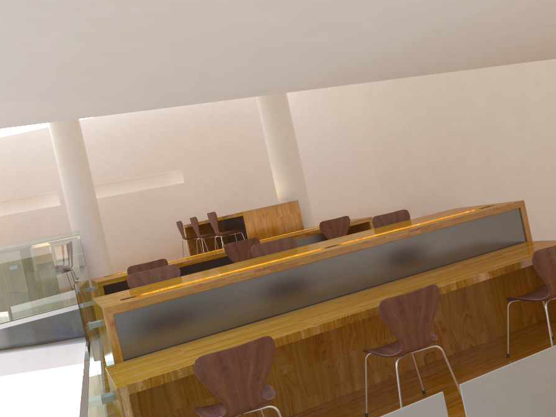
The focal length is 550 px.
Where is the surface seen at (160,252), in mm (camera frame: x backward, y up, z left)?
(-9906, -791, 2133)

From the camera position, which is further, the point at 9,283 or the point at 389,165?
the point at 389,165

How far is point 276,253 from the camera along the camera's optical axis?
13.6ft

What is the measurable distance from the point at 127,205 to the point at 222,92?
29.0ft

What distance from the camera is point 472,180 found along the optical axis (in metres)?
6.66

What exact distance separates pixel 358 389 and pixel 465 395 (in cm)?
209

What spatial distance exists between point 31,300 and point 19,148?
4.36 meters

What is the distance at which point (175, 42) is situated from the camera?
874 millimetres

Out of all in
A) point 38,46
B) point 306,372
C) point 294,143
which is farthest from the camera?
point 294,143

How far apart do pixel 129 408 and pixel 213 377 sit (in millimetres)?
447

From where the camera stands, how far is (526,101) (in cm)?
575

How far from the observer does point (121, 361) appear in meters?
3.00

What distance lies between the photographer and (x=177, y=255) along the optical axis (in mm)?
10024

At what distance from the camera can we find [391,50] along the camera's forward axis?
4.07ft

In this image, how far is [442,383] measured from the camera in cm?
335

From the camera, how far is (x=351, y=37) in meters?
1.07

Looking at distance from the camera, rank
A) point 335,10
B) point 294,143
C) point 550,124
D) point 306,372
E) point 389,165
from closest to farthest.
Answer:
1. point 335,10
2. point 306,372
3. point 550,124
4. point 294,143
5. point 389,165

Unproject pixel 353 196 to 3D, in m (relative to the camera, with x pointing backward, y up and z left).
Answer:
(-9.17, 0.20, -1.26)

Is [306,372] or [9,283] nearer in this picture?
[306,372]

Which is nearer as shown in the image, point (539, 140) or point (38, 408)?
point (539, 140)

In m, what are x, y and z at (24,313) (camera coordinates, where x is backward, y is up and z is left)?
(-5.61, -1.09, 2.62)

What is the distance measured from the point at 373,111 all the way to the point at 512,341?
4965 millimetres

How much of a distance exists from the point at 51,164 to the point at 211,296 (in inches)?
279
